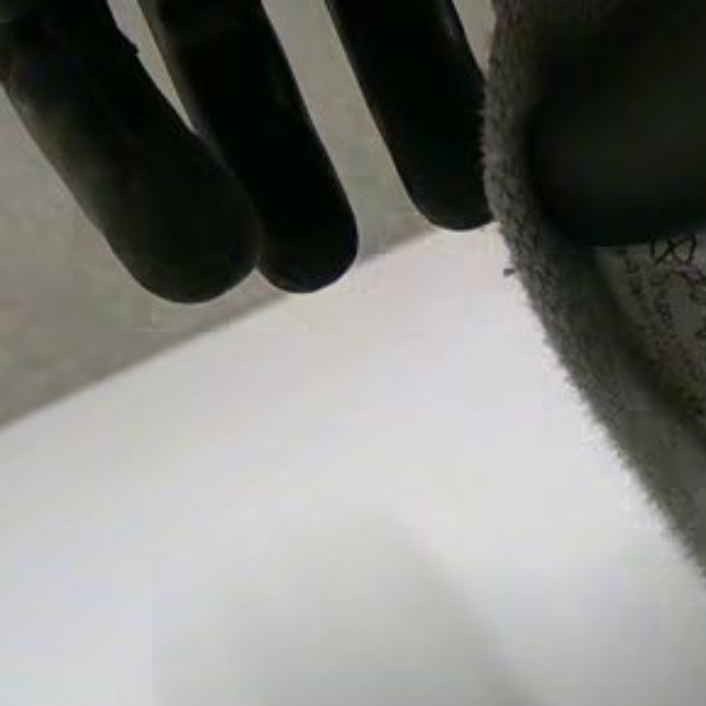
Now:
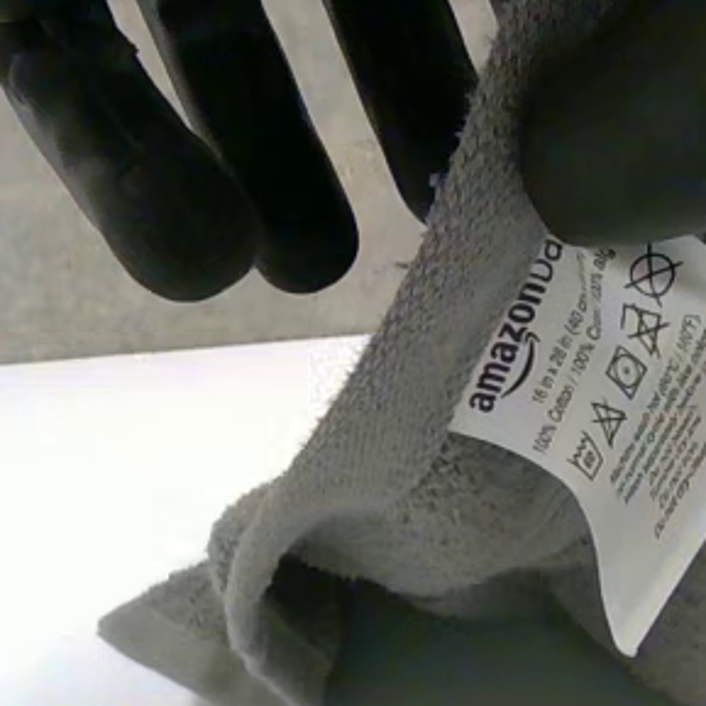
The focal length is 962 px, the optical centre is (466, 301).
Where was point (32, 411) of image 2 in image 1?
out of view
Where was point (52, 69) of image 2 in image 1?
on the gripper
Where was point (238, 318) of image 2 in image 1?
[69, 363]
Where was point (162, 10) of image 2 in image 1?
on the gripper
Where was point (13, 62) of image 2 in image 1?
on the gripper
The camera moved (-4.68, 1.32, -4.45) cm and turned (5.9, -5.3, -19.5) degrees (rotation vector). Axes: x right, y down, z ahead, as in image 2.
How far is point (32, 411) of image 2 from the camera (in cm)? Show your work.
In image 1: out of view, so can't triangulate
Estimated depth ≈ 57.4 cm
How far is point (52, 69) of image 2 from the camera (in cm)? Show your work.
In image 1: it moves with the camera, so can't triangulate
Estimated depth ≈ 11.8 cm
